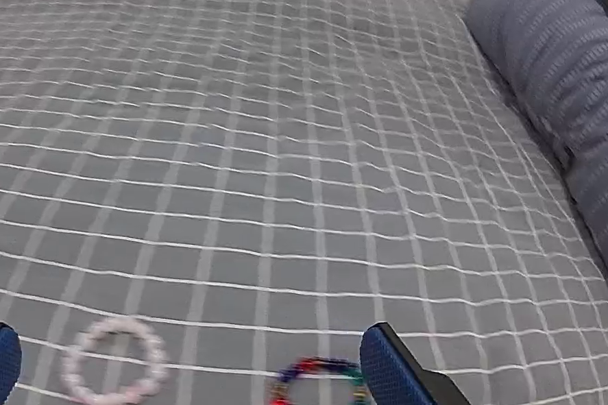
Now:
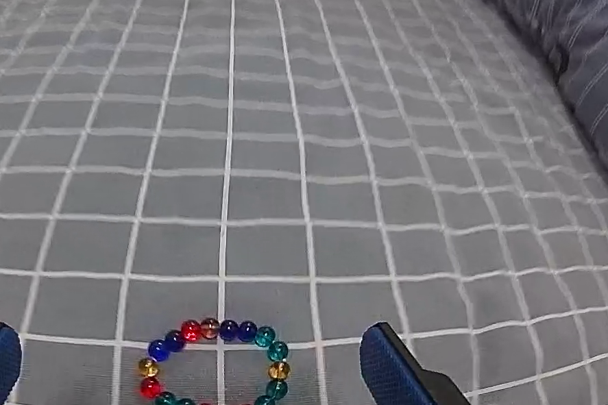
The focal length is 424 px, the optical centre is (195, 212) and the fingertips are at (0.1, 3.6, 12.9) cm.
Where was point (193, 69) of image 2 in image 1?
[287, 172]
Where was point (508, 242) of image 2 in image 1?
[513, 311]
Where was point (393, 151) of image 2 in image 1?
[433, 244]
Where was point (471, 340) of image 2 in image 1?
[483, 377]
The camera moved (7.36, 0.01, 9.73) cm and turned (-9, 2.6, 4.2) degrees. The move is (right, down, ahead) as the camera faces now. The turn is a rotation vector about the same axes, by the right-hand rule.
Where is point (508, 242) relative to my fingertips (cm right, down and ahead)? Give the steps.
Same point in image 1: (513, 311)
Lens distortion: too large to triangulate
Depth ≈ 23.4 cm
Right of the camera ≈ 21.7 cm
Down from the camera ≈ 2.1 cm
Offset = (right, down, depth) - fingertips = (21.7, 2.1, 23.4) - (0.1, 3.6, 12.9) = (21.6, -1.5, 10.5) cm
Is that point where the fingertips would close? no
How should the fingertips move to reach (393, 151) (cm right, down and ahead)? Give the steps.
Same point in image 1: (433, 244)
Lens distortion: too large to triangulate
Depth ≈ 28.3 cm
Right of the camera ≈ 14.4 cm
Down from the camera ≈ -4.4 cm
Offset = (right, down, depth) - fingertips = (14.4, -4.4, 28.3) - (0.1, 3.6, 12.9) = (14.3, -8.0, 15.4) cm
Is that point where the fingertips would close? no
